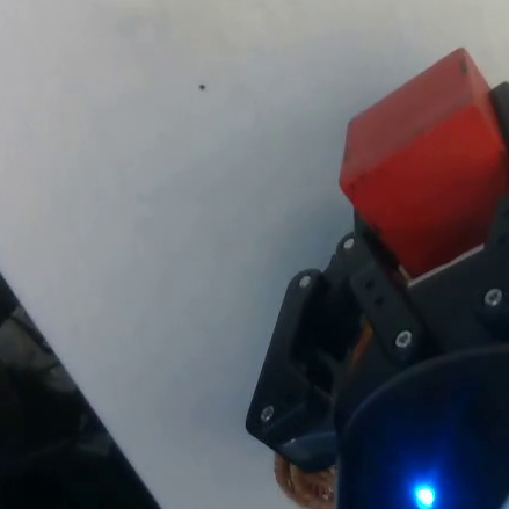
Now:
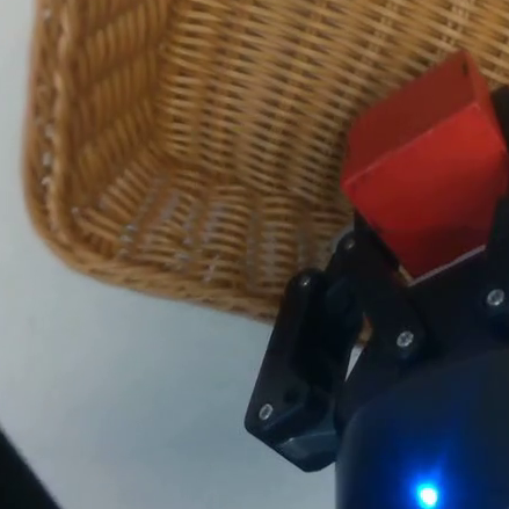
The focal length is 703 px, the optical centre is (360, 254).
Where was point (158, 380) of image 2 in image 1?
out of view
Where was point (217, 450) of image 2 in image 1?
out of view
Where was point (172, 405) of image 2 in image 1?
out of view
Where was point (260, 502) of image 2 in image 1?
out of view
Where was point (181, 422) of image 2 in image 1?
out of view
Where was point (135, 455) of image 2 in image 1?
out of view
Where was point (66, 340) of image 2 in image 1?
out of view
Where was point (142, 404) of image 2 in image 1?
out of view
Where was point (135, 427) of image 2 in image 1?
out of view
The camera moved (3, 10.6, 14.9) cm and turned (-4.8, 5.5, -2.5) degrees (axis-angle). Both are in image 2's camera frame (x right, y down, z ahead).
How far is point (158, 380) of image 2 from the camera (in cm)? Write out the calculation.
Match in image 1: out of view, so can't triangulate
Estimated depth ≈ 40.9 cm
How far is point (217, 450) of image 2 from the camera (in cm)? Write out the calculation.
Match in image 1: out of view, so can't triangulate
Estimated depth ≈ 44.4 cm
